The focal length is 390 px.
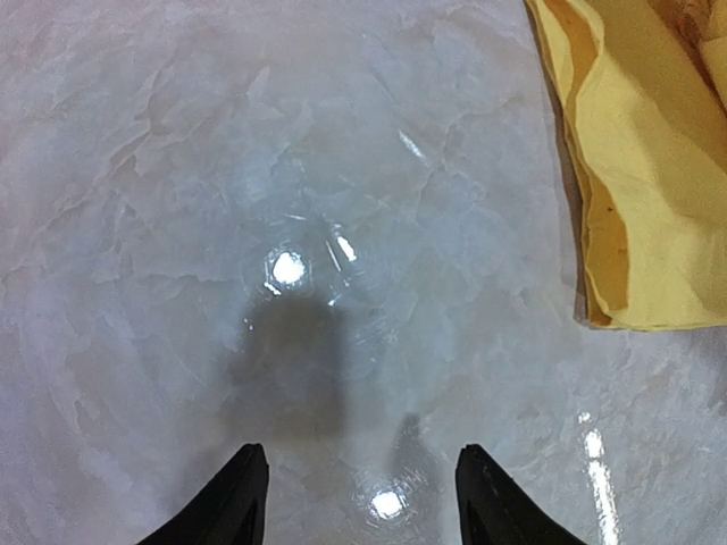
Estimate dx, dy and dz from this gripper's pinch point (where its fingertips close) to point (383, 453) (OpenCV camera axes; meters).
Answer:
(0.009, 0.021, 0.048)

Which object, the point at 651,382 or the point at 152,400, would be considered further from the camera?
the point at 651,382

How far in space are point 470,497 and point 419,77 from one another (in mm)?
164

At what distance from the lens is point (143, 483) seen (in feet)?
0.401

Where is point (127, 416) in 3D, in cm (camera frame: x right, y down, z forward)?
(-9.1, 5.8, 12.5)

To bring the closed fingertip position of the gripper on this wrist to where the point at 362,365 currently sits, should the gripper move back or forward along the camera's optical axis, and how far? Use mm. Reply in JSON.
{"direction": "forward", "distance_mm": 51}

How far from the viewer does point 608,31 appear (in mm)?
175

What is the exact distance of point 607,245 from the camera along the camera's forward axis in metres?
0.158

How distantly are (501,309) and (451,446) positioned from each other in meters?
0.062

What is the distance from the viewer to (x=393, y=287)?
0.488 feet

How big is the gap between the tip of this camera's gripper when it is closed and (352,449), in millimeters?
50

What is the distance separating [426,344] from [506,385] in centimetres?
4.2

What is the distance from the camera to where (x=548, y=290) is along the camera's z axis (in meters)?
0.161

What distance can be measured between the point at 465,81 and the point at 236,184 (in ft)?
0.379

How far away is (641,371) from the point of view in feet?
0.554

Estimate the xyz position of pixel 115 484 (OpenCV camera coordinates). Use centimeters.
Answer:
(-10.1, 9.0, 12.0)

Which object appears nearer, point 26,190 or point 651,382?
point 26,190

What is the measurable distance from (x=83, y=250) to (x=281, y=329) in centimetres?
8.8

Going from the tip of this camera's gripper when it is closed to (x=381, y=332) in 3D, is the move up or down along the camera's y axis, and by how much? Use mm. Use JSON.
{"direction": "up", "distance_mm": 28}

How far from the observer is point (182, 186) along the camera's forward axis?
13.8 cm

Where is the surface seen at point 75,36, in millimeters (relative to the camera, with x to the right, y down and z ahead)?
(-144, -116, 134)

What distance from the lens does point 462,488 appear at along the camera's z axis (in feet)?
0.291

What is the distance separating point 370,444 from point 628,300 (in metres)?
0.133

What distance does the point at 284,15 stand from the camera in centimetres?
15.3
